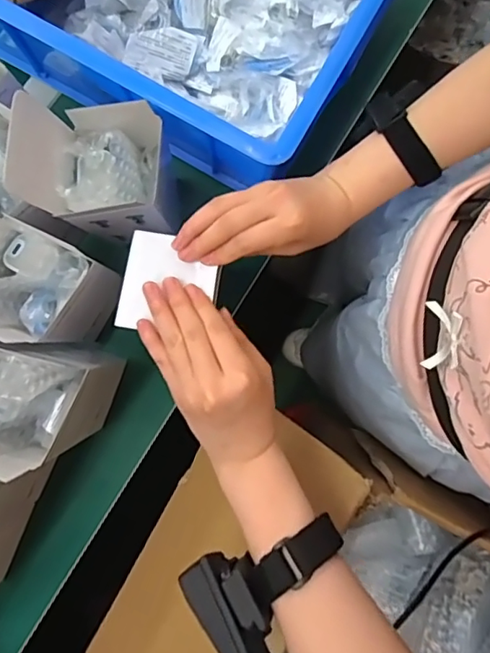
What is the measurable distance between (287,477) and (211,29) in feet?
1.473

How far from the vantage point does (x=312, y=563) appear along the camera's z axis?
36.9cm

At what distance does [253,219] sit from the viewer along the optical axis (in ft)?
1.175

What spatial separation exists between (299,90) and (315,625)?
1.480ft

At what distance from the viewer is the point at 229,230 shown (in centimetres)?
36.4

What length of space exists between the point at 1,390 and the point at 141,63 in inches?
13.54

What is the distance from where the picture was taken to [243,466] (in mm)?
391

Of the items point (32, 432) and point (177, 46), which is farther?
point (177, 46)

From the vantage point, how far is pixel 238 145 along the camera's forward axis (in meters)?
0.391

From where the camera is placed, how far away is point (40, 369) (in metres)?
0.359

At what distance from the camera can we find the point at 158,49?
491 mm

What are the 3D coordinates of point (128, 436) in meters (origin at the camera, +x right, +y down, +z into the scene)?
(-0.116, 0.102, 0.555)

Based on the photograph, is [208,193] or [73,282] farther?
[208,193]

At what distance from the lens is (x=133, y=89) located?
0.397 meters

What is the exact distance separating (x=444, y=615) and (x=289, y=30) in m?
0.645

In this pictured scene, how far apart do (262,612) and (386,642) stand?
7.2 centimetres

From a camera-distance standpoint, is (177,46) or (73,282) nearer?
(73,282)

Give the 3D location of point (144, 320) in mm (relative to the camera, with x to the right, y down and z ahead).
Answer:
(-72, -8, 379)

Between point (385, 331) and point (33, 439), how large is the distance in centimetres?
27.8

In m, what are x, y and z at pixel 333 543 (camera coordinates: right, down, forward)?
(0.058, 0.136, 0.390)

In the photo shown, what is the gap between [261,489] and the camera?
0.385 meters
